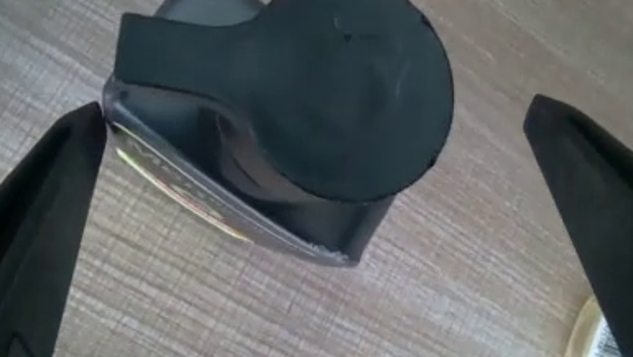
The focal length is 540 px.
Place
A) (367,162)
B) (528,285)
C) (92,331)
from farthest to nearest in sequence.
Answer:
(528,285), (92,331), (367,162)

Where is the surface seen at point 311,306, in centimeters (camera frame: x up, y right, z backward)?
(-4.9, -0.2, -21.0)

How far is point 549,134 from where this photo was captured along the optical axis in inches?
4.56

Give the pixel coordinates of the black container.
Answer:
[298, 112]

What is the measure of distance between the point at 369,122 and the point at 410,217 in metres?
0.161

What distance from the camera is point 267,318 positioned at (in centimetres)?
20.3

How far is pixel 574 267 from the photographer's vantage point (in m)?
0.258

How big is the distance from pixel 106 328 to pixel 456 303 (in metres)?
0.140

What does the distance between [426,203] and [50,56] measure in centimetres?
15.7

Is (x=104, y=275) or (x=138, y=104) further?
(x=104, y=275)

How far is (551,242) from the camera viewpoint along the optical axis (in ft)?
0.833

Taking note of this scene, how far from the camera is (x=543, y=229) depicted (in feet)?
0.829

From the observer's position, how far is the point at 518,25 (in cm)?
24.6

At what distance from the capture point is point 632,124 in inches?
10.64

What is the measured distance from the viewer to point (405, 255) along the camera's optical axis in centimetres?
22.6

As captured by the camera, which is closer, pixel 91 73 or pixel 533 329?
pixel 91 73

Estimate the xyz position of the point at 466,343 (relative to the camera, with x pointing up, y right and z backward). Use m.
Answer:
(-0.069, 0.062, -0.235)

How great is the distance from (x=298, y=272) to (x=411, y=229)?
0.052 m
